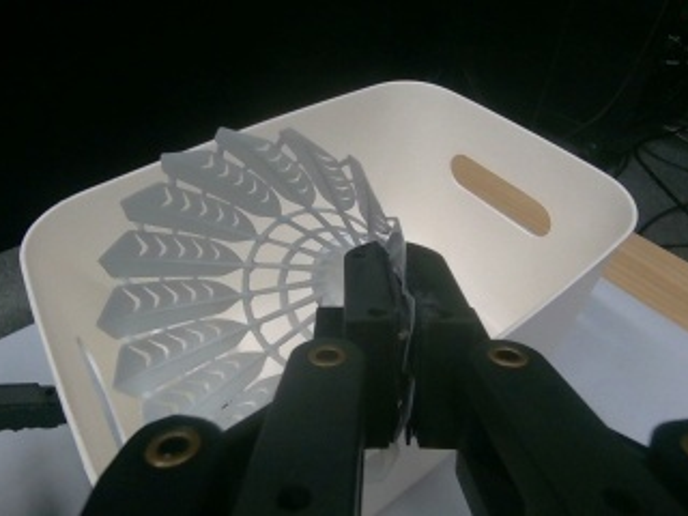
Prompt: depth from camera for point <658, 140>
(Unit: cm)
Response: 159.5 centimeters

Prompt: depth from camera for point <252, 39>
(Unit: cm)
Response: 111.4 centimeters

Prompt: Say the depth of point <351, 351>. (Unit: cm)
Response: 7.5 centimeters

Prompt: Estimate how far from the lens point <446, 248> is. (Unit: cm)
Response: 35.9 centimeters

